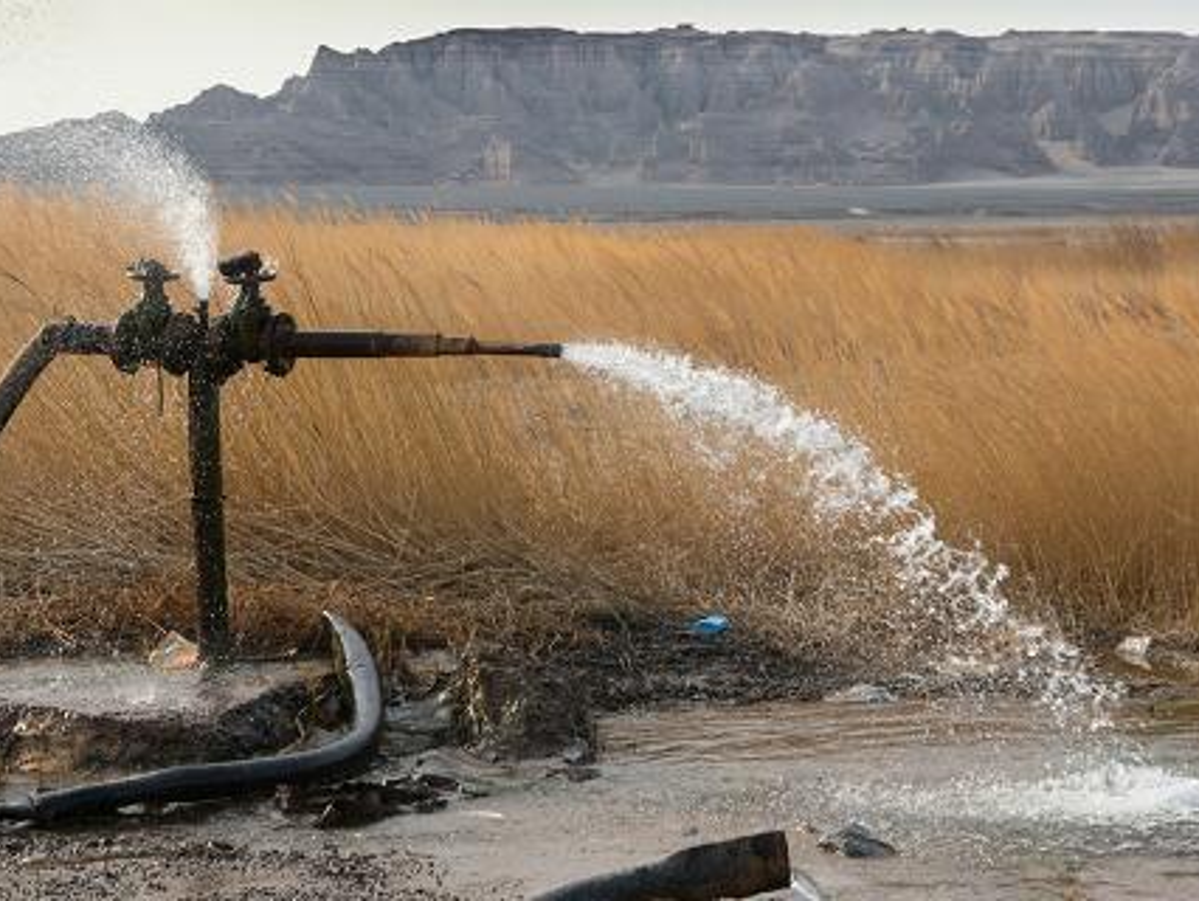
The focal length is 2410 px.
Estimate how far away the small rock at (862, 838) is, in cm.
430.1
